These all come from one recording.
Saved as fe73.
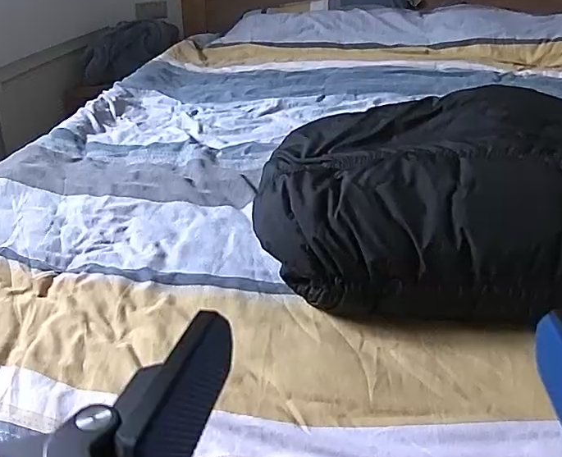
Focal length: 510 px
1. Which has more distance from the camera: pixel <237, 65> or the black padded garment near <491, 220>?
Pixel <237, 65>.
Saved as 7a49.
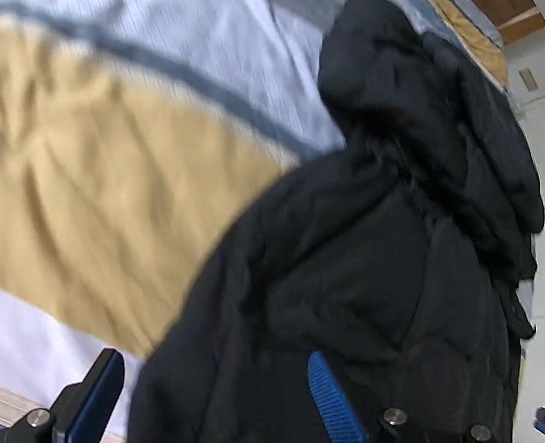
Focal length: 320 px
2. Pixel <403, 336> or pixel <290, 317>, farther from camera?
Pixel <403, 336>.
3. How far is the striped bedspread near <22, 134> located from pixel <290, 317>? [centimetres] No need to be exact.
19 centimeters.
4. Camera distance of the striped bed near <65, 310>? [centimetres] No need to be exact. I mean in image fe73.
56 centimeters.
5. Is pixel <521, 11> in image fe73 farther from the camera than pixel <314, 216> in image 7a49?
Yes.
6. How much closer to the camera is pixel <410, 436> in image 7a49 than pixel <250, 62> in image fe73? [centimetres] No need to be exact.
155 centimeters.
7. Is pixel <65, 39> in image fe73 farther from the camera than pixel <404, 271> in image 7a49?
Yes.
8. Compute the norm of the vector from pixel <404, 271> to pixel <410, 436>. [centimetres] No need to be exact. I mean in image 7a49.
17 centimeters.
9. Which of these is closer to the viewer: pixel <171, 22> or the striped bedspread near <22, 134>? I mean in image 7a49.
The striped bedspread near <22, 134>.
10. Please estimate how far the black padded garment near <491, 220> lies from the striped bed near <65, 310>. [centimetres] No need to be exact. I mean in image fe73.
48 centimeters.
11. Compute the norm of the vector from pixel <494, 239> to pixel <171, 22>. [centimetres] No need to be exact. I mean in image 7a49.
37 centimeters.
